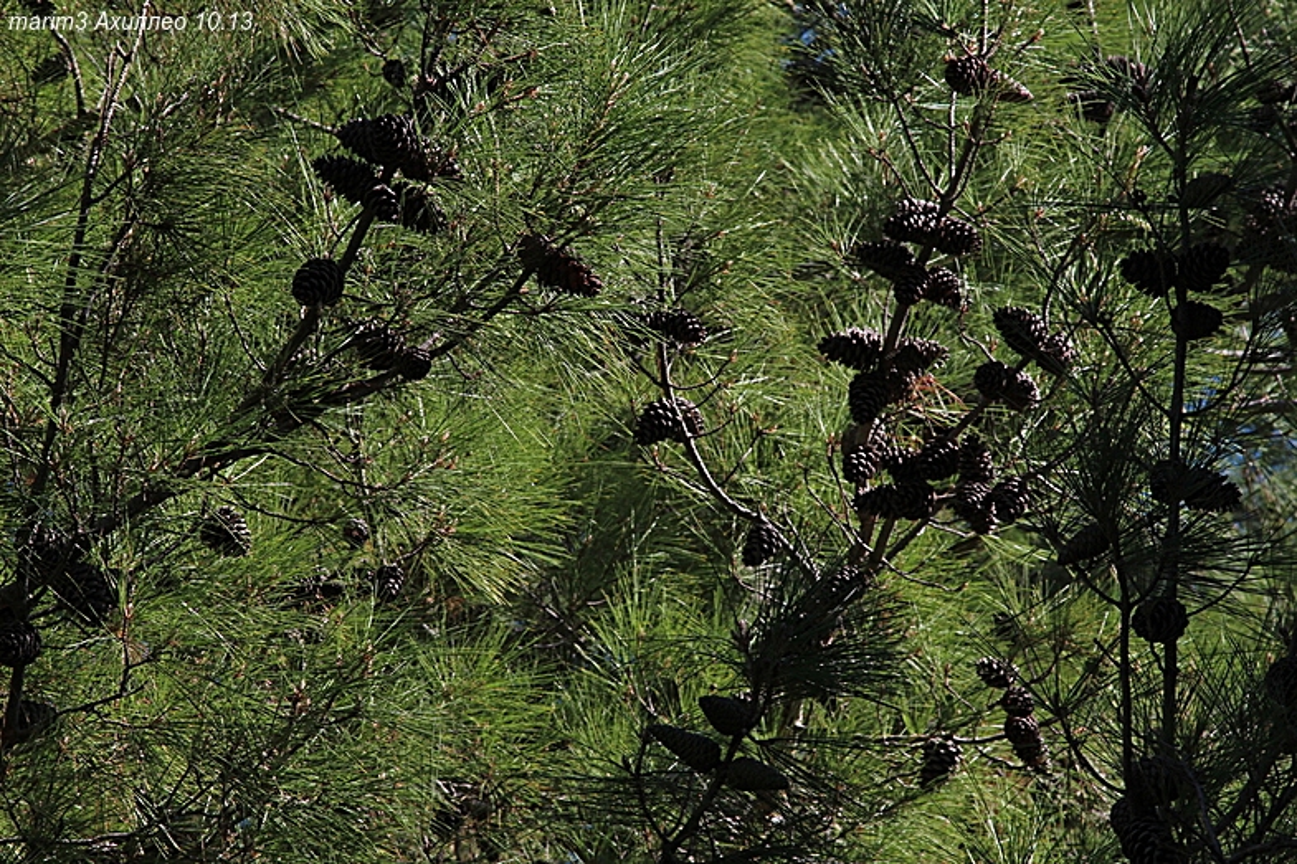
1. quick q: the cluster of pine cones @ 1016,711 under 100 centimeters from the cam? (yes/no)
no
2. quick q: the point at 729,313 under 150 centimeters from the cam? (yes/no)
no
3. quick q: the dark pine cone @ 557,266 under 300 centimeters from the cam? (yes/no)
yes
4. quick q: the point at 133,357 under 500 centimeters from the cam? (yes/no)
yes
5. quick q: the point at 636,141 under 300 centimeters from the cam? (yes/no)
yes
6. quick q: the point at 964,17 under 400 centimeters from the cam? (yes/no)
yes
